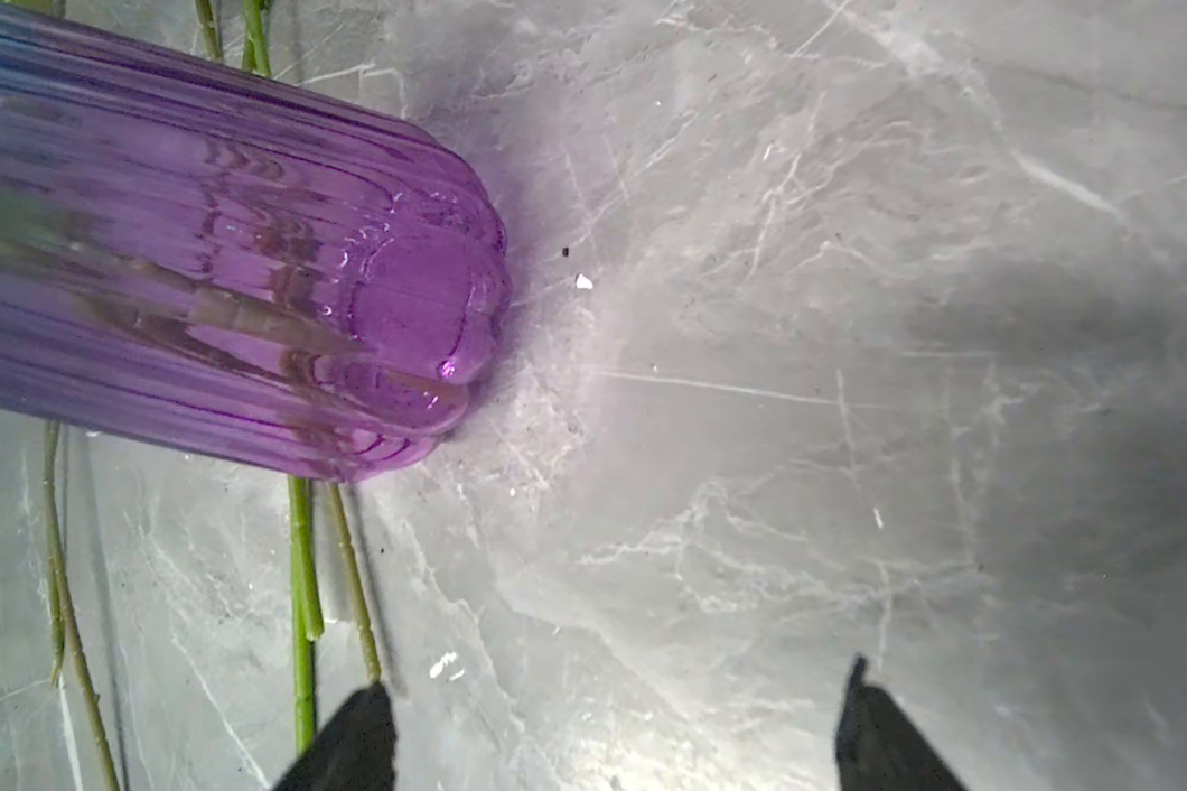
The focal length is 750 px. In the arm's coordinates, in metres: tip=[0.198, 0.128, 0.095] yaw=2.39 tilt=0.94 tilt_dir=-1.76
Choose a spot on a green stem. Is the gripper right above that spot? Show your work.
Green stem: at (370, 651)
Where the gripper would land: (834, 644)
Offset right in the picture: about -0.148 m
Offset up in the picture: about -0.011 m
Picture right, in the arm's axes = (cos(yaw), sin(yaw)) = (cos(2.39), sin(2.39)) = (-0.731, 0.683)
Picture up, in the arm's axes = (-sin(yaw), cos(yaw)) = (-0.683, -0.731)
Move = offset right * picture right + offset up * picture up = -0.148 * (-0.731, 0.683) + (-0.011) * (-0.683, -0.731) = (0.116, -0.093) m
Target = tip + move = (0.198, 0.128) + (0.116, -0.093) = (0.314, 0.035) m
Length of the move = sqrt(0.116^2 + (-0.093)^2) = 0.149 m
Lined up (within 0.02 m)? 0.149 >= 0.02, so no
